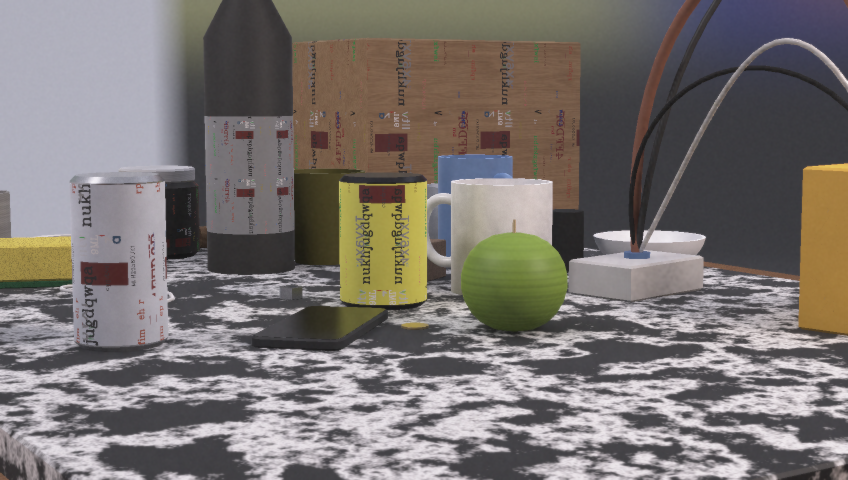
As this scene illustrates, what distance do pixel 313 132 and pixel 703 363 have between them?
2847 mm

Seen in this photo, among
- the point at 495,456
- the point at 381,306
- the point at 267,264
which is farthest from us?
the point at 267,264

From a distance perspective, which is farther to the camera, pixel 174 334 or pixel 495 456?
pixel 174 334

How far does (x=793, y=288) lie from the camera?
124.0 centimetres

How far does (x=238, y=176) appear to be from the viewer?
1324 millimetres

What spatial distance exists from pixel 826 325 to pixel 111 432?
21.70 inches

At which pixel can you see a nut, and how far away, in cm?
(290,292), 117.5 cm

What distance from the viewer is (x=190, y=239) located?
146.3 centimetres

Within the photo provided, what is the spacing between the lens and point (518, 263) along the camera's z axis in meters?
0.988

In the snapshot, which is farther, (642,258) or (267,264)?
(267,264)

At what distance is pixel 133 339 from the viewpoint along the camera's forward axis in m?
0.945

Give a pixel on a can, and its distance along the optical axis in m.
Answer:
(119, 261), 0.936 m

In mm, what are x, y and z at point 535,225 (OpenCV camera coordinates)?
(98, -13, 1187)

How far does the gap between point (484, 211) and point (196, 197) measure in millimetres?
419

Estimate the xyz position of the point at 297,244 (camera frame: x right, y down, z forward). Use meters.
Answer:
(-0.132, 0.005, 1.413)

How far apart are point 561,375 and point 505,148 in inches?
111.43

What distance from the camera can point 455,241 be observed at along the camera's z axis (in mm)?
1207

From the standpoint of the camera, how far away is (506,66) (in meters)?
3.651

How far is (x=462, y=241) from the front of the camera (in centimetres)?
119.7
